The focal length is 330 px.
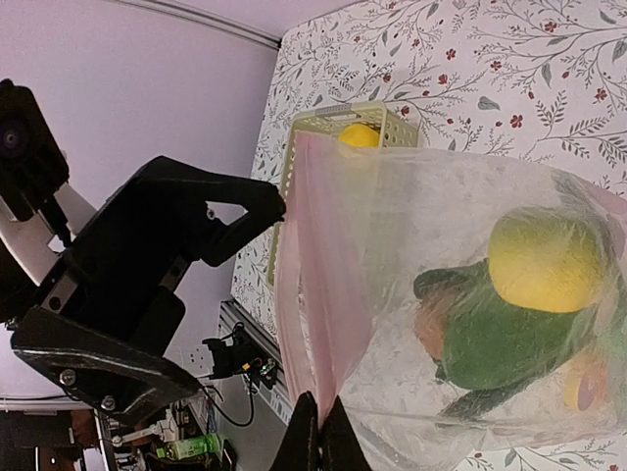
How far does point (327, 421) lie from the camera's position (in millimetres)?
74

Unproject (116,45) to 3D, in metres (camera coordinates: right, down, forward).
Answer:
(-0.452, -0.425, 0.581)

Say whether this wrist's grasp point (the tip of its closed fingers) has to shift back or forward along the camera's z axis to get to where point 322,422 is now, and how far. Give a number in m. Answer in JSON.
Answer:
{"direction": "back", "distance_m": 0.020}

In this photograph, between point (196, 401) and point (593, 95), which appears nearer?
point (593, 95)

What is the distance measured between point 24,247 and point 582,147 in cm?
44.5

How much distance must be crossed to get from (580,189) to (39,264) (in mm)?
428

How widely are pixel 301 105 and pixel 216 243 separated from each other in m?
0.563

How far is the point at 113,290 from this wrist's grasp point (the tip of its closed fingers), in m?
0.111

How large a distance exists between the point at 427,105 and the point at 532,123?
0.506 ft

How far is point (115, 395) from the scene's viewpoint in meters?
0.111

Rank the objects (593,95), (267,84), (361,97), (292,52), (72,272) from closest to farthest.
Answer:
(72,272) → (593,95) → (361,97) → (292,52) → (267,84)

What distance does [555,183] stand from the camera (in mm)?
284

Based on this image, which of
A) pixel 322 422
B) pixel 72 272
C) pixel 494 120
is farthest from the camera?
pixel 494 120

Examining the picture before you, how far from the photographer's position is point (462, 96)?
376 millimetres

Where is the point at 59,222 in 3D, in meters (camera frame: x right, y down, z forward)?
(-0.118, -0.005, 0.123)

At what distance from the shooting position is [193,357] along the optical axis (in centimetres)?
61.0

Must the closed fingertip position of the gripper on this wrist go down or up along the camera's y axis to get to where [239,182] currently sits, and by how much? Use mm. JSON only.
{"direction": "up", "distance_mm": 73}

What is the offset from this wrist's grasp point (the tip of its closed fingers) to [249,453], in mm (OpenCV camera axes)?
(-182, 548, 672)

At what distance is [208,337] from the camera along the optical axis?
914 millimetres

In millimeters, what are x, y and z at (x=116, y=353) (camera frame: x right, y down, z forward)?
(-58, 35, 81)

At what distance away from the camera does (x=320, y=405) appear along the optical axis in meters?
0.078

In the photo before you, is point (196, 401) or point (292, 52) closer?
point (292, 52)

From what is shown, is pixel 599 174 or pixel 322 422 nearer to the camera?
pixel 322 422

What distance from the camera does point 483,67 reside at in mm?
351

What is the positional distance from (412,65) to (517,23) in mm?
172

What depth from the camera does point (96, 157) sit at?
62.5 cm

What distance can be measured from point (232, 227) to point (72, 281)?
0.273 feet
